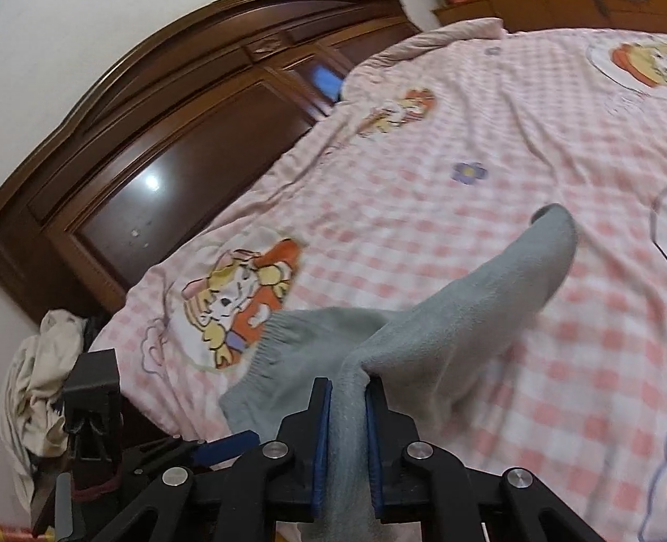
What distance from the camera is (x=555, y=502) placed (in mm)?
47

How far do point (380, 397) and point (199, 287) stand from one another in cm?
49.4

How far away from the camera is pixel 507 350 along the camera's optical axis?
0.683 ft

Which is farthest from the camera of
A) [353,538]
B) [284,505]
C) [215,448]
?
[215,448]

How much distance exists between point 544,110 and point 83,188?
95.6 cm

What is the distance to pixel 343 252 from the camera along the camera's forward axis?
416 millimetres

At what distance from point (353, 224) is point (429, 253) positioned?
0.144 metres

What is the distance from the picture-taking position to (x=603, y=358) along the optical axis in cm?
16.0

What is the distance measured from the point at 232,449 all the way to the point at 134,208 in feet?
1.991

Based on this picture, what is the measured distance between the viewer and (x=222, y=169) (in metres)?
0.720

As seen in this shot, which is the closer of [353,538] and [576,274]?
[353,538]

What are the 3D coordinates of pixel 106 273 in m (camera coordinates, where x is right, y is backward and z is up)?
(-0.477, -0.566, 0.008)

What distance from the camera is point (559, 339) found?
0.191m

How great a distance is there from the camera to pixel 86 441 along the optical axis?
0.332 feet

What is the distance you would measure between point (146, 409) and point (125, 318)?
14.7 centimetres

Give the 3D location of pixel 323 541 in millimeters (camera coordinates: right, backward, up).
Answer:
(-5, -79, -87)

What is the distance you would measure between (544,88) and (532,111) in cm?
13.8

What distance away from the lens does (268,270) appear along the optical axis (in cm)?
48.0

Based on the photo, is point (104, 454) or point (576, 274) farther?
point (576, 274)

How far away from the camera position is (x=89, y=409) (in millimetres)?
105

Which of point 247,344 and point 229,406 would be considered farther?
point 247,344

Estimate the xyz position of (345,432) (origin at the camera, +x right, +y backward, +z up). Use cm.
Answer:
(0.4, -9.6, -5.2)

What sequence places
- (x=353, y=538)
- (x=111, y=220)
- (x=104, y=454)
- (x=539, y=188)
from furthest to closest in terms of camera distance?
(x=111, y=220) > (x=539, y=188) > (x=104, y=454) > (x=353, y=538)
